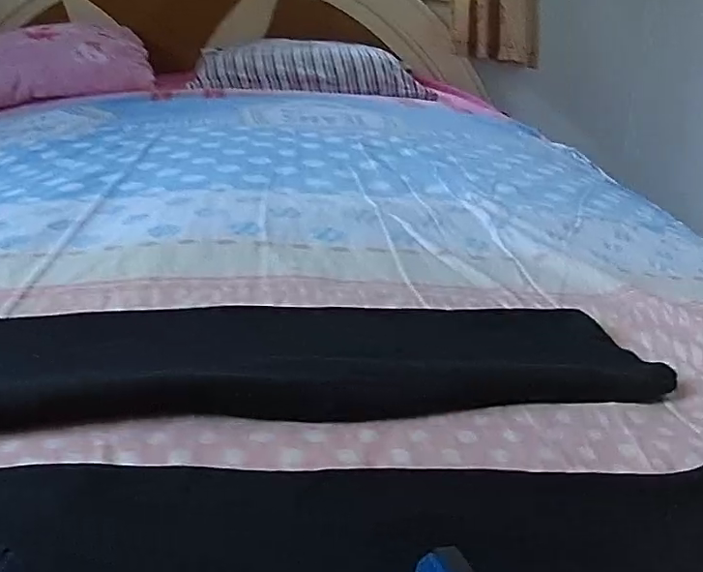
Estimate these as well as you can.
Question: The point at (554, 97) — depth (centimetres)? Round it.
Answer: 193 cm

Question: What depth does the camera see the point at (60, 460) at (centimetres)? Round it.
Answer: 23 cm

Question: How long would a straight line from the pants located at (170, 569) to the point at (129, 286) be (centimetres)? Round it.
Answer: 27 cm

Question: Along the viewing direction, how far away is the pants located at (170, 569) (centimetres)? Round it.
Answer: 18 cm

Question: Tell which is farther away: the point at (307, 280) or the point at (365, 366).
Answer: the point at (307, 280)

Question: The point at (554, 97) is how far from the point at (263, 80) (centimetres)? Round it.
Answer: 106 cm

